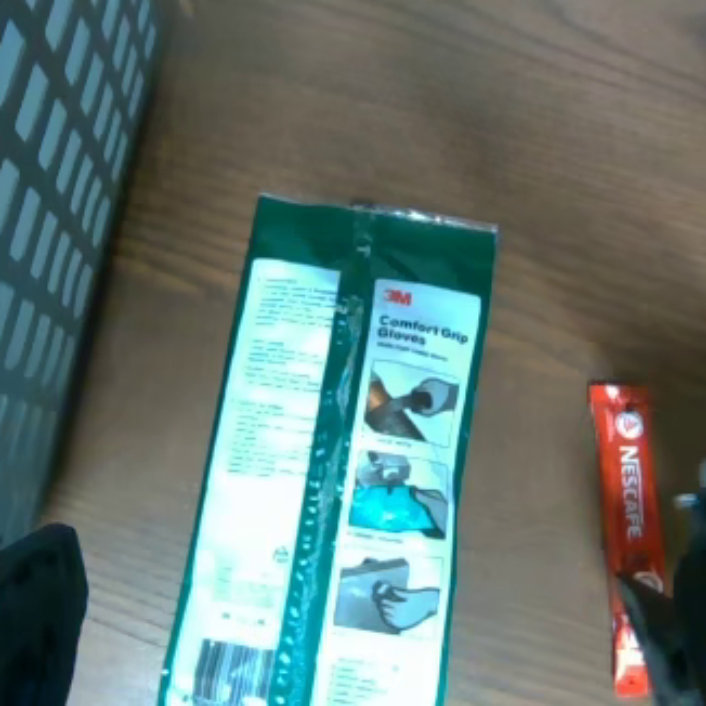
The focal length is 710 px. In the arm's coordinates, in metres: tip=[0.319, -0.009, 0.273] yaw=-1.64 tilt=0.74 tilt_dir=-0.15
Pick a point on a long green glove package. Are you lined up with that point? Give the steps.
Long green glove package: pixel (315, 605)
Where the gripper would land, going straight down: (330, 528)
Error right in the picture ≈ -0.007 m
Error up in the picture ≈ -0.036 m
Picture right, in the arm's axes = (cos(yaw), sin(yaw)) = (cos(-1.64), sin(-1.64)) = (-0.069, -0.998)
Picture up, in the arm's axes = (-sin(yaw), cos(yaw)) = (0.998, -0.069)
Move = error right × picture right + error up × picture up = -0.007 × (-0.069, -0.998) + (-0.036) × (0.998, -0.069) = (-0.035, 0.009) m
Target = tip + move = (0.319, -0.009) + (-0.035, 0.009) = (0.284, 0.000) m
Length of the move = √((-0.035)² + 0.009²) = 0.036 m
Lined up (within 0.02 m)? 0.036 ≥ 0.02, so no
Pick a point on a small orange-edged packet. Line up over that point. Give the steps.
Small orange-edged packet: pixel (633, 529)
Where the gripper would land, going straight down: (330, 528)
Error right in the picture ≈ 0.157 m
Error up in the picture ≈ 0.001 m
Picture right, in the arm's axes = (cos(yaw), sin(yaw)) = (cos(-1.64), sin(-1.64)) = (-0.069, -0.998)
Picture up, in the arm's axes = (-sin(yaw), cos(yaw)) = (0.998, -0.069)
Move = error right × picture right + error up × picture up = 0.157 × (-0.069, -0.998) + 0.001 × (0.998, -0.069) = (-0.010, -0.157) m
Target = tip + move = (0.319, -0.009) + (-0.010, -0.157) = (0.309, -0.166) m
Length of the move = √((-0.010)² + (-0.157)²) = 0.157 m
Lined up before the move (within 0.02 m)? 0.157 ≥ 0.02, so no
